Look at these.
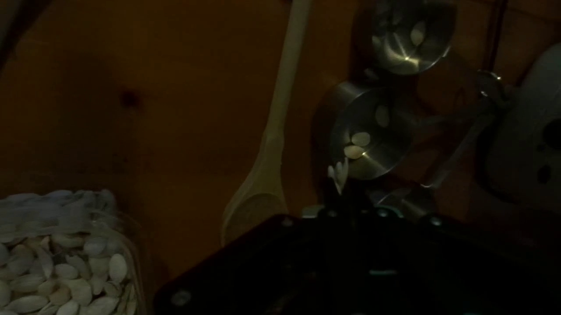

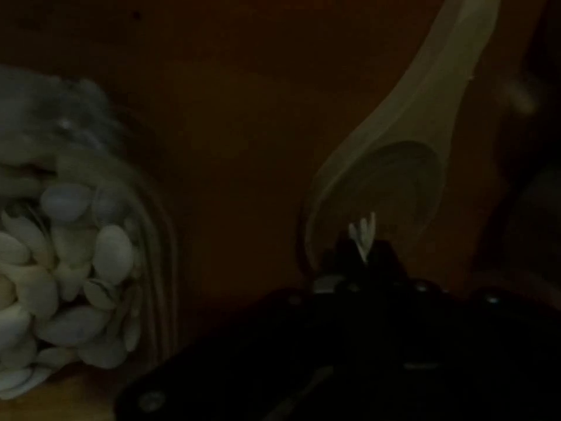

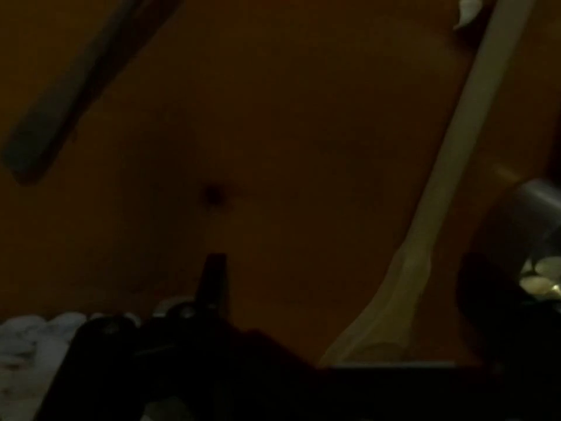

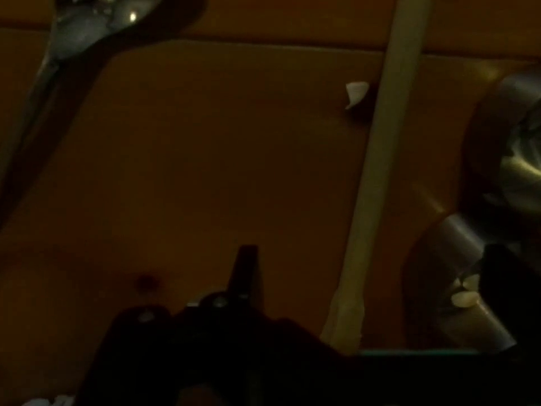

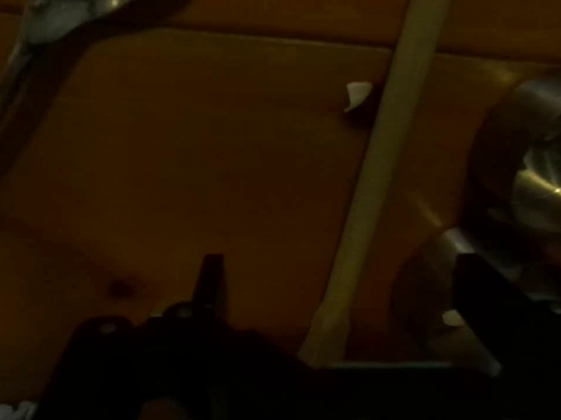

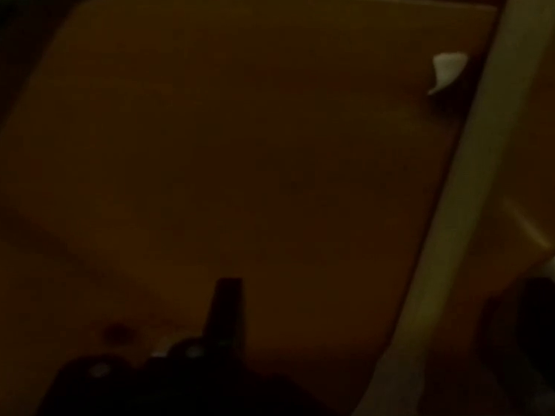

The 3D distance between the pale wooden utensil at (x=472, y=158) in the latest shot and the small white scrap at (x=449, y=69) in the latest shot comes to 3 centimeters.
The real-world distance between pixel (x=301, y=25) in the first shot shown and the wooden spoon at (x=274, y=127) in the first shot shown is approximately 7 centimeters.
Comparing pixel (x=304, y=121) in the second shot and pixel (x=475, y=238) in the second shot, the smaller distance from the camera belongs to pixel (x=304, y=121) in the second shot.
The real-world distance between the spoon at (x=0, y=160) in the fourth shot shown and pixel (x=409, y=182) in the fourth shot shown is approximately 16 centimeters.
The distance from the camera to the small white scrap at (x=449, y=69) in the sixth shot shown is 14 centimeters.
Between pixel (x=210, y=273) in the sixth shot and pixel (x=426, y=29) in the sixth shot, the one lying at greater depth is pixel (x=210, y=273) in the sixth shot.
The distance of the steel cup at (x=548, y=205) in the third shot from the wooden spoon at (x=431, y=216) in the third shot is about 5 centimeters.
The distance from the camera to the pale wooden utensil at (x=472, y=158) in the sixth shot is 15 centimeters.
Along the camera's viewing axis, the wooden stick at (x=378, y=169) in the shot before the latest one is 17 centimeters out.
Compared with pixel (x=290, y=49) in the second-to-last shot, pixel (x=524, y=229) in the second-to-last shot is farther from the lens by 4 centimeters.
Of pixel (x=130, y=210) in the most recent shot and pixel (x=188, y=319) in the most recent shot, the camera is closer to pixel (x=130, y=210) in the most recent shot.
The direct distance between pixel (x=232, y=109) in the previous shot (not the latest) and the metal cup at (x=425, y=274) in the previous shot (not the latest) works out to 11 centimeters.
